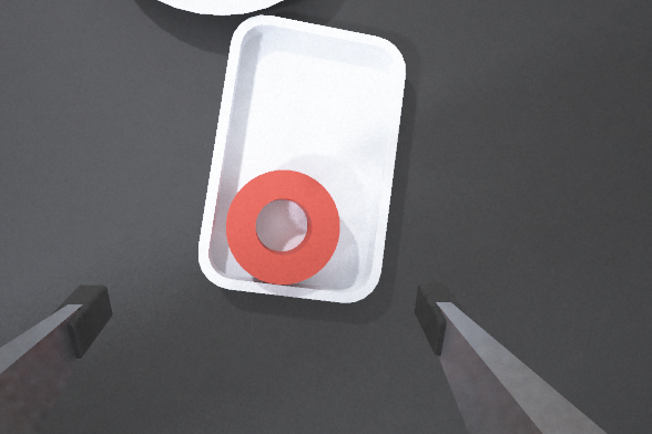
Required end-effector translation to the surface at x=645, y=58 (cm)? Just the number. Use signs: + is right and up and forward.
[26.5, 7.6, 17.5]
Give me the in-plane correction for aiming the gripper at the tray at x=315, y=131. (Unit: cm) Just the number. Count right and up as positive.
[2.4, 3.3]
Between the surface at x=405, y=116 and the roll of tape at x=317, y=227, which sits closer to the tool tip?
roll of tape
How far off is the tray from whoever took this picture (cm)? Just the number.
22.4
